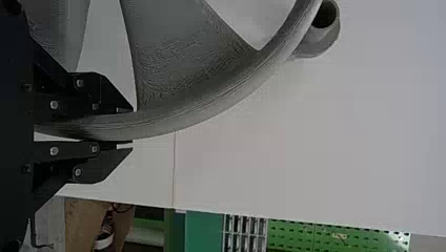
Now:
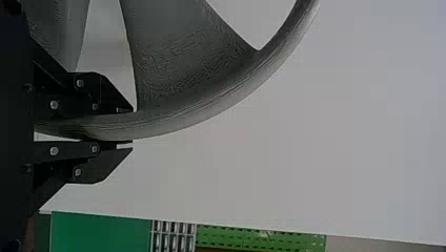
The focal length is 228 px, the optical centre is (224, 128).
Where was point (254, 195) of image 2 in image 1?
[400, 195]
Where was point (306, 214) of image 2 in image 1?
out of view
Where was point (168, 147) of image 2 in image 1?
[305, 145]
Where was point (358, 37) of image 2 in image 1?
out of view
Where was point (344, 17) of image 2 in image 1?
out of view
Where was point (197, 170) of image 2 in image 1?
[336, 168]
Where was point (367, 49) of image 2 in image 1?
out of view
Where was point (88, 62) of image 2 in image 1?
hidden
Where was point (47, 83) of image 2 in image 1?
on the gripper
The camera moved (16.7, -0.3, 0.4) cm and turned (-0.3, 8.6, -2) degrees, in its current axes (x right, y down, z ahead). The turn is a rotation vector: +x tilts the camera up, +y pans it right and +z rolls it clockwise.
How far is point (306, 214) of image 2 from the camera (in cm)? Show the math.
Match in image 1: out of view, so can't triangulate
Depth ~ 39.2 cm
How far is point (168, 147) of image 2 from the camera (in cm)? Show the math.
Match in image 1: (305, 145)
Lens distortion: small
With the camera's turn undone = (305, 145) rotated by (0.3, -8.6, 2) degrees = (268, 145)
Parallax in x = 268 - 168 = 100 px
Pixels from centre = 268 - 224 = 44 px
Depth = (focal length * move right - pixels from centre * move ahead) / parallax = (228 * 16.7 - 44 * 0.4) / 100 = (3807.6 - 17.6) / 100 = 3790 / 100 = 37.9 cm
